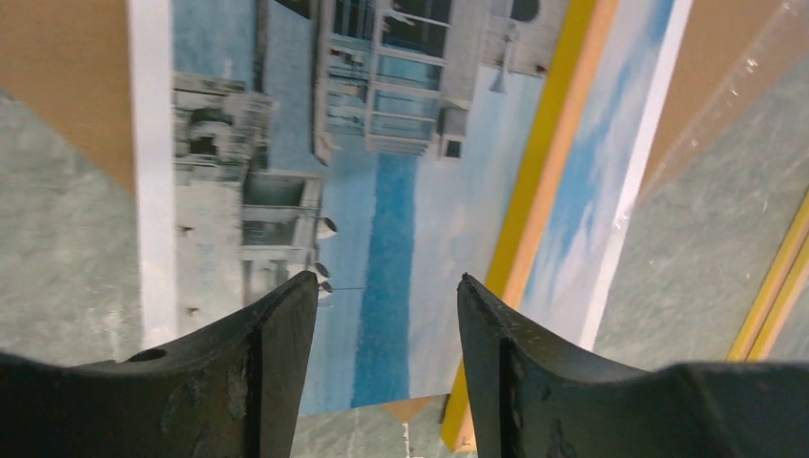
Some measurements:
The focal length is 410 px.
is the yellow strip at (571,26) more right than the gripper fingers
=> Yes
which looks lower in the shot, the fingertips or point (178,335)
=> In the shot, point (178,335) appears lower than the fingertips.
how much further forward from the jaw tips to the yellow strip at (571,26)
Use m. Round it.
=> Something like 0.15 m.
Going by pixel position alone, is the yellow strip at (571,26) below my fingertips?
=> No.
